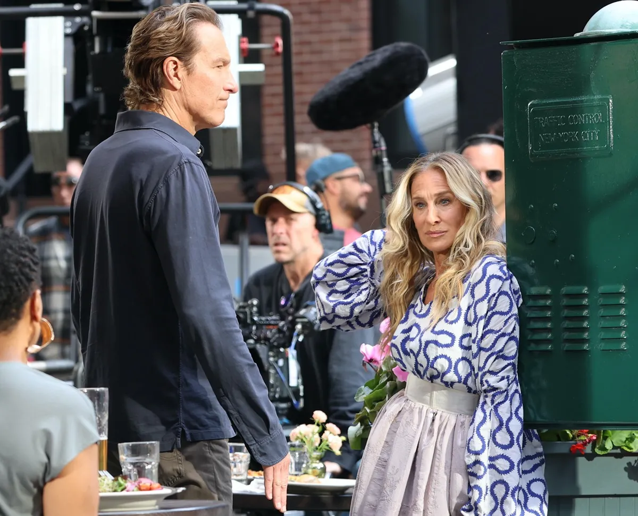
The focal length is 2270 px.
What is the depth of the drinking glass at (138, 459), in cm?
540.6
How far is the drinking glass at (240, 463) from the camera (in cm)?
901.6
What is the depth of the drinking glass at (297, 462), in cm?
893.7
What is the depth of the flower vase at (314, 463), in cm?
891.4
